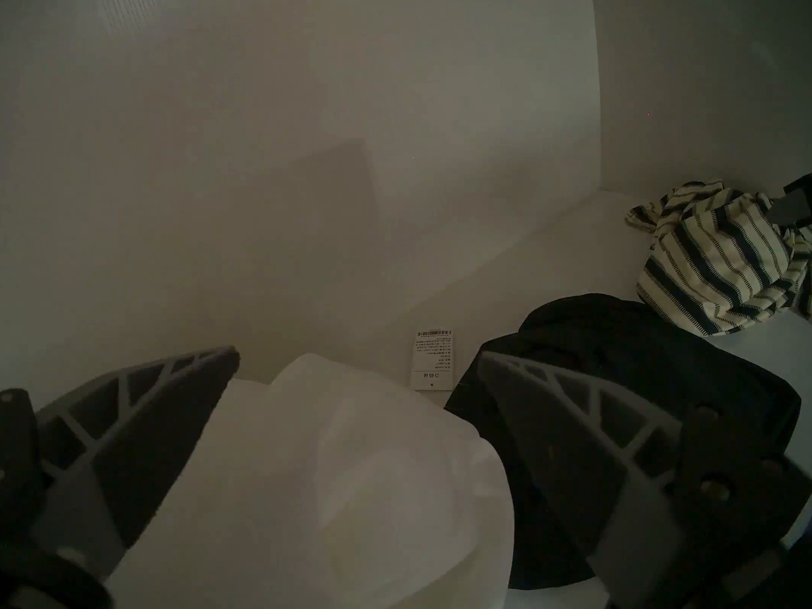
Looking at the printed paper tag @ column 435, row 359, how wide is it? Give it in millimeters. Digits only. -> 52
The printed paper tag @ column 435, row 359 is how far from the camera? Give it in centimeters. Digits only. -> 45.5
